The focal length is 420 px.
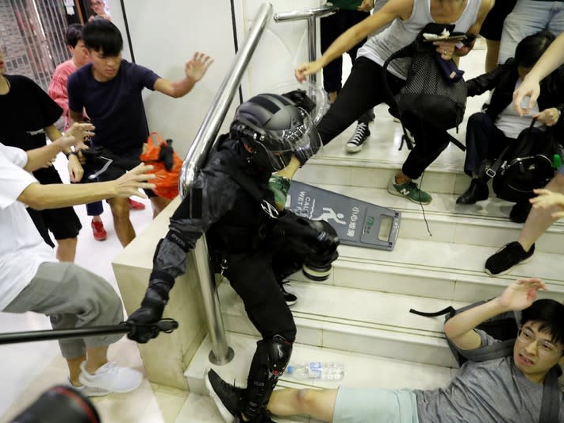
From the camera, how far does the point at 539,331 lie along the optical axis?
5.25 feet

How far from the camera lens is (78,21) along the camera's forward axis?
517 cm

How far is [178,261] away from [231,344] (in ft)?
2.81

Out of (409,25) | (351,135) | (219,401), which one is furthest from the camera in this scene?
(351,135)

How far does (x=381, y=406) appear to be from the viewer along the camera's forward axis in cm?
175

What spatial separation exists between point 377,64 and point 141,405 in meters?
2.23

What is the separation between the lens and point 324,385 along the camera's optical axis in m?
2.04

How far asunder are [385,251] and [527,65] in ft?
4.10

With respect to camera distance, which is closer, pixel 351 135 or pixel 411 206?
pixel 411 206

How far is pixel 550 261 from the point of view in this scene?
2271 mm

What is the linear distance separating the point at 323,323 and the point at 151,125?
74.0 inches

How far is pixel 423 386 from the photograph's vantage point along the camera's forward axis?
6.64 feet

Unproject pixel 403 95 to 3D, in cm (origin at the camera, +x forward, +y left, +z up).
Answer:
(227, -66, 63)

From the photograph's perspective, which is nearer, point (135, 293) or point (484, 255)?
point (135, 293)

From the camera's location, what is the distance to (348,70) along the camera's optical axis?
441 cm

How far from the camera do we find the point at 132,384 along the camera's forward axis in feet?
6.93

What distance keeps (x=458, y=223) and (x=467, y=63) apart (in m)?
2.94

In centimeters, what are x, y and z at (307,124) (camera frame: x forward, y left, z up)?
(170, -10, 35)

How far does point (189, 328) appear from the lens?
2.12 m

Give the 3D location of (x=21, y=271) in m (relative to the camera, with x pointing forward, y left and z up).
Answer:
(1.57, 0.97, -0.23)

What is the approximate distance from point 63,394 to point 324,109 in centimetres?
211

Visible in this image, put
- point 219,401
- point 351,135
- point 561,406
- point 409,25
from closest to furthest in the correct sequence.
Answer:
point 561,406 → point 219,401 → point 409,25 → point 351,135
